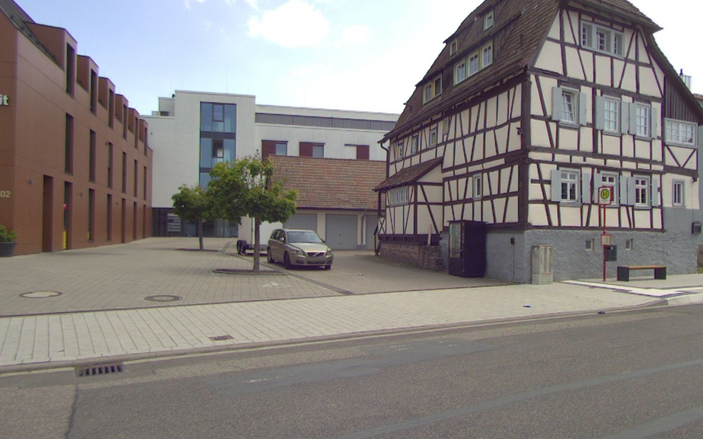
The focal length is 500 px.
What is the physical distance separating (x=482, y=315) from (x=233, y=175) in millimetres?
8768

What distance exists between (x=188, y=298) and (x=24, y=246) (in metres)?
10.4

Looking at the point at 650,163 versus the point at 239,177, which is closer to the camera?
the point at 239,177

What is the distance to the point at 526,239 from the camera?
1590 cm

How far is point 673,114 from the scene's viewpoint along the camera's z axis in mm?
19711

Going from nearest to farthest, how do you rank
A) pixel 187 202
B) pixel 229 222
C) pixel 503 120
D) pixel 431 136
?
pixel 503 120 < pixel 431 136 < pixel 187 202 < pixel 229 222

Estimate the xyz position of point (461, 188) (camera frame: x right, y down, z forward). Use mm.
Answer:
(4288, -1177, 19536)

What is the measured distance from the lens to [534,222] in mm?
16057

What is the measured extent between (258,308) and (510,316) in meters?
4.84

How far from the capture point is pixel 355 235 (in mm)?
33401

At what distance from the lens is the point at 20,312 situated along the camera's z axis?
8392mm

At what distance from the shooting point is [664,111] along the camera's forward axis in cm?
1949

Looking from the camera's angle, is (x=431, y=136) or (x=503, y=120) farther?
(x=431, y=136)

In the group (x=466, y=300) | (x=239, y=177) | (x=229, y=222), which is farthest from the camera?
(x=229, y=222)

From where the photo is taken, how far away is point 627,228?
18.3 metres

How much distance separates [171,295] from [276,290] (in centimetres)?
233

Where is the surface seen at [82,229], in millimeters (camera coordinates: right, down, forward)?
(-13205, 481, 24784)

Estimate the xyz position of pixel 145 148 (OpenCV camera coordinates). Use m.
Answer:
(-17.33, -5.76, 42.58)

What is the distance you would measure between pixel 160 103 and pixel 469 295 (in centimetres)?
3849

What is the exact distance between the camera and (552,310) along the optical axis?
10.5 m

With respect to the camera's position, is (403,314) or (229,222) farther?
(229,222)

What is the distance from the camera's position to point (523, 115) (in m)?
15.8

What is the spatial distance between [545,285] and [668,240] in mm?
8629
